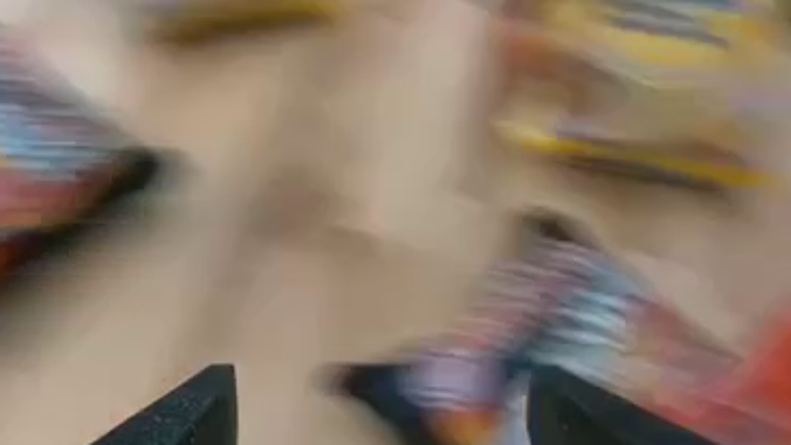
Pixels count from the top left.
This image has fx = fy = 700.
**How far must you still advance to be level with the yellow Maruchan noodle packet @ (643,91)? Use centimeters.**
27.1

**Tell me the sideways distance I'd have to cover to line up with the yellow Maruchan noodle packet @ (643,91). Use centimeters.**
15.4 to the right

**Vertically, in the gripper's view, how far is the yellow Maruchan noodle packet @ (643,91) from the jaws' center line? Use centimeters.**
2.2 up

